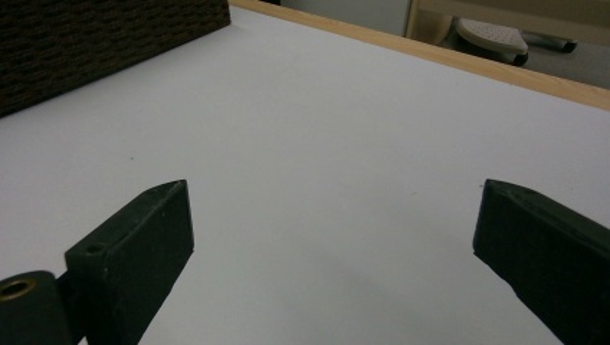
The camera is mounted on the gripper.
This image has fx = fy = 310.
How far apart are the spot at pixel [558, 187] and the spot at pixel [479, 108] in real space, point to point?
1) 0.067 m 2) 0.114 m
2)
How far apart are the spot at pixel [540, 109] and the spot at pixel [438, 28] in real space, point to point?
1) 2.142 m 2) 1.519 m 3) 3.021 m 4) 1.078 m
2)
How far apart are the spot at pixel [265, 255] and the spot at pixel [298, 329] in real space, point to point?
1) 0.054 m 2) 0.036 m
1)
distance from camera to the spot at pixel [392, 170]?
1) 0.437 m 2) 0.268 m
2)
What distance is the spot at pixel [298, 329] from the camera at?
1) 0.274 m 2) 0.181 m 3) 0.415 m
2)
